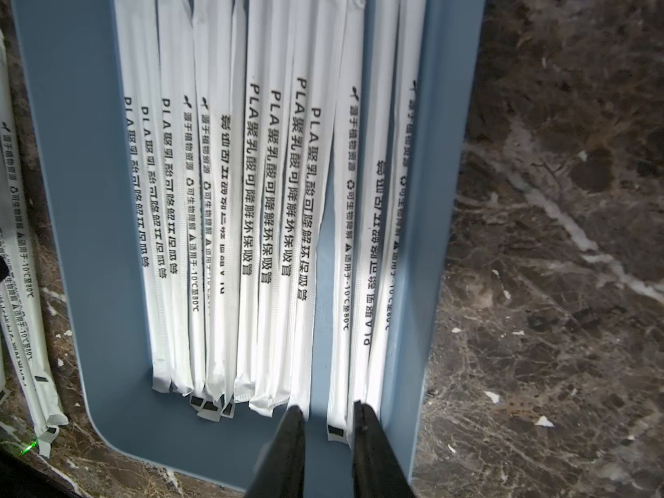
The horizontal and vertical correction to target the smooth blue storage box at pixel [74, 216] is 12.9 cm left and 4.1 cm up.
The smooth blue storage box at pixel [74, 216] lies ahead of the gripper tips, along the gripper axis, by 7.1 cm.
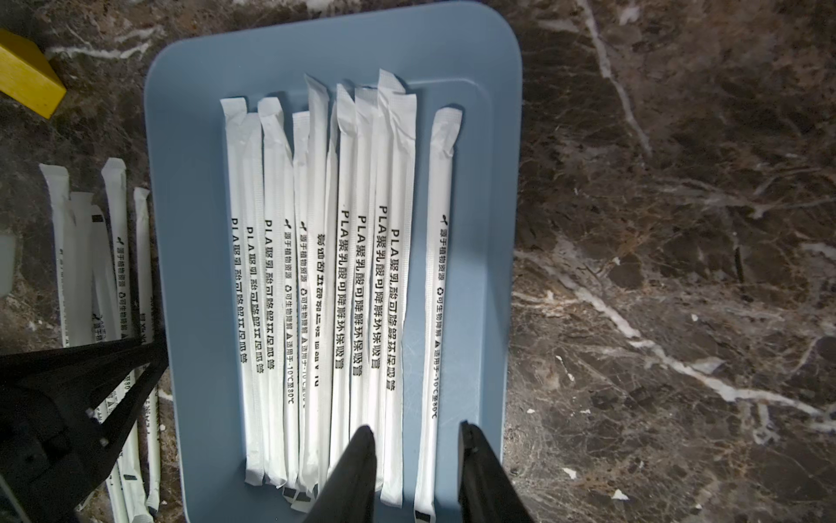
The horizontal and vertical correction to target the light blue storage box at pixel [189, 226] is 13.2 cm left and 3.2 cm up.
The light blue storage box at pixel [189, 226] lies ahead of the gripper tips, along the gripper axis, by 9.9 cm.
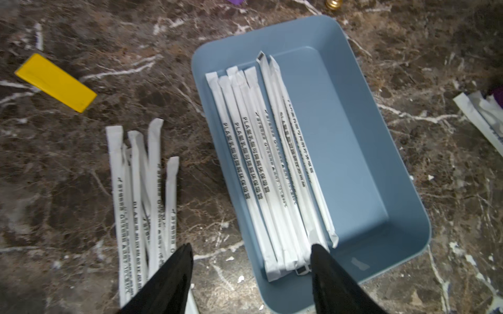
The horizontal and vertical correction to target the yellow block is 21.2 cm left and 6.6 cm up.
The storage box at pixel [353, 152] lies ahead of the gripper tips, along the gripper axis, by 14.2 cm.
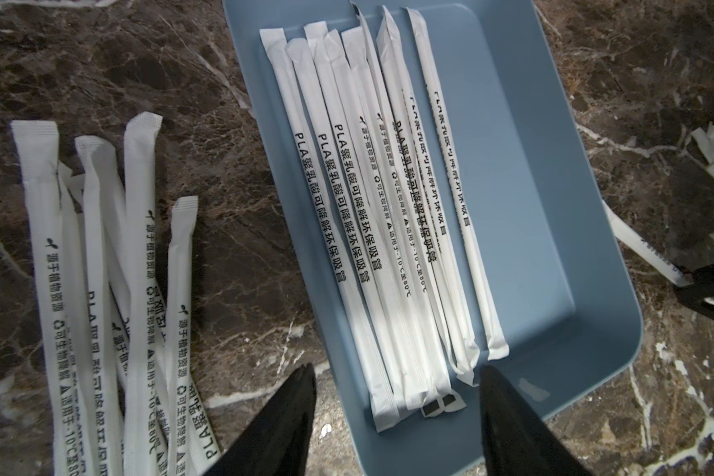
The horizontal and vertical correction to target the light blue storage box at pixel [538, 193] is 11.4 cm right and 0.8 cm up.
The light blue storage box at pixel [538, 193] lies ahead of the gripper tips, along the gripper axis, by 13.7 cm.
